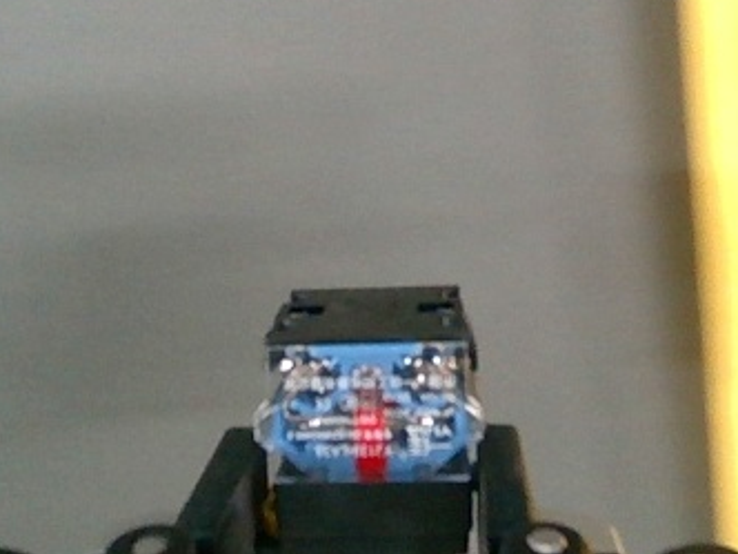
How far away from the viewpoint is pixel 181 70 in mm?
327

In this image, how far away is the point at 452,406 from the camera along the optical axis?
0.146m

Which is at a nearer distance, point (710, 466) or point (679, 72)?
point (679, 72)

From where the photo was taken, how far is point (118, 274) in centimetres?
36.7

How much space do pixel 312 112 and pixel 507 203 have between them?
86 mm

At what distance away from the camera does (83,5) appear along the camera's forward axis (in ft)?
1.045

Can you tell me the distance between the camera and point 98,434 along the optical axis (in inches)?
15.90

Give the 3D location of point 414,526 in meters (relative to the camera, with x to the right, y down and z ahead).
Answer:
(0.008, 0.041, 0.149)

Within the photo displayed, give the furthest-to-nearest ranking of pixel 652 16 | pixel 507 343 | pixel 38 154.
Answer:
pixel 507 343 > pixel 38 154 > pixel 652 16

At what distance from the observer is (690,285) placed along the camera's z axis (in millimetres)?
354

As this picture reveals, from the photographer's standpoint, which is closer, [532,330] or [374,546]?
[374,546]

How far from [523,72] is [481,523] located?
22.0 centimetres

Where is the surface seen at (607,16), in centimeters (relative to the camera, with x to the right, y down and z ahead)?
(8.9, -9.7, 30.8)

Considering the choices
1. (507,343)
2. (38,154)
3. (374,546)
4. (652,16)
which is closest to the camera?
(374,546)

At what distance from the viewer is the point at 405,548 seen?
0.150m

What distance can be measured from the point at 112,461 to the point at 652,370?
0.247 meters

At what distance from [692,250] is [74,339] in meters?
0.264

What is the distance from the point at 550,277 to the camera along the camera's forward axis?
35.6 centimetres

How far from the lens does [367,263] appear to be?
0.358 metres

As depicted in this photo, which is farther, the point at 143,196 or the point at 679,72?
the point at 143,196

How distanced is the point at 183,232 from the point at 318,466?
8.90 inches

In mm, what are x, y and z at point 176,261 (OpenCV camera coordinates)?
(-80, -7, 363)

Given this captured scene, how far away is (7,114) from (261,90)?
0.102 meters
